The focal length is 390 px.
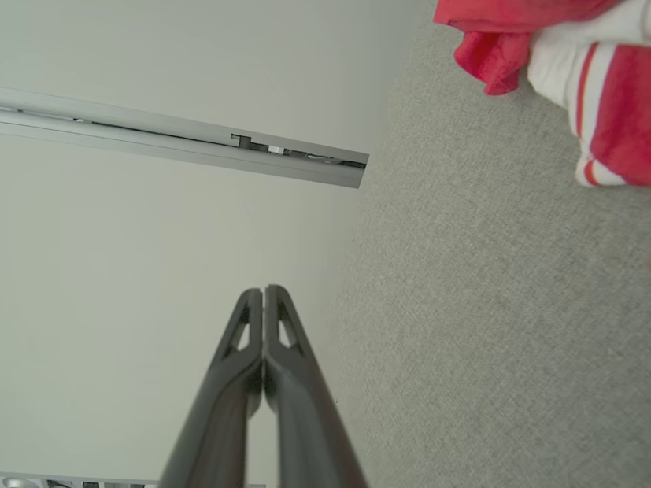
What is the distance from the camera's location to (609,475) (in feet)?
0.490

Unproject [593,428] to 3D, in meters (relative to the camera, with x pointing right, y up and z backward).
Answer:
(0.096, -0.067, -0.157)

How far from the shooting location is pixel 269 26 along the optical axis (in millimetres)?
586

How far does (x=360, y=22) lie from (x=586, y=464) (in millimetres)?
622

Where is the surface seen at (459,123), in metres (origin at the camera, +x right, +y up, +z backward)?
(0.084, 0.077, -0.261)

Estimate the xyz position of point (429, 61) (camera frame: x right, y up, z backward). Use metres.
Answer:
(0.081, 0.145, -0.318)

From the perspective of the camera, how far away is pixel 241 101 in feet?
2.071

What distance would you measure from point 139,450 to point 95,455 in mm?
116

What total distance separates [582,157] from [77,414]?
1088 millimetres

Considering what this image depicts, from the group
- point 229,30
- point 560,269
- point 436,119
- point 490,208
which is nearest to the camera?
point 560,269

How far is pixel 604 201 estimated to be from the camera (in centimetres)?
16.5

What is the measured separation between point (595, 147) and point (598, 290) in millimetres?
53

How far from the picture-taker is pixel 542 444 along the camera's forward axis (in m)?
0.175

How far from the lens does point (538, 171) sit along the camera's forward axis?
19.7 centimetres

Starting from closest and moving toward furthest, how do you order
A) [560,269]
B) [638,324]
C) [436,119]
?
[638,324] < [560,269] < [436,119]

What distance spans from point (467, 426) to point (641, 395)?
3.49 inches

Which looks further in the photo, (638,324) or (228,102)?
(228,102)

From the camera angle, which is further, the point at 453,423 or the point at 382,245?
the point at 382,245

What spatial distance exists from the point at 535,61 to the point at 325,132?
0.515m

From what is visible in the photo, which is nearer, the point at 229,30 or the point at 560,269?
the point at 560,269

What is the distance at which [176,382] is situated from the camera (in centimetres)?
88.3

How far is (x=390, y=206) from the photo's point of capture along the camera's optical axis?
0.344 m

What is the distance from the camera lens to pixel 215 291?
0.780 m
